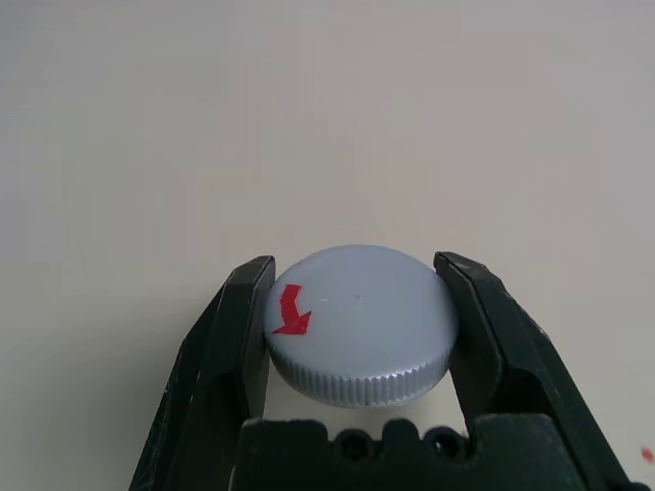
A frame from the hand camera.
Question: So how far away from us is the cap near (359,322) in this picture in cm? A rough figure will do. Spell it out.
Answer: ten centimetres

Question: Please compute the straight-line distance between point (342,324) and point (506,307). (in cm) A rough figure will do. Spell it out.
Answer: four centimetres

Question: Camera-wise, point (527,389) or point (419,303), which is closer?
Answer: point (527,389)

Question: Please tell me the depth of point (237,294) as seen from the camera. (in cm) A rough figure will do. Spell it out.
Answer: ten centimetres

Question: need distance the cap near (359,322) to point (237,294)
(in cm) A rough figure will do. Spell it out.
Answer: three centimetres

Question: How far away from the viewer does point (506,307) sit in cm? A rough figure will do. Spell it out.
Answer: nine centimetres

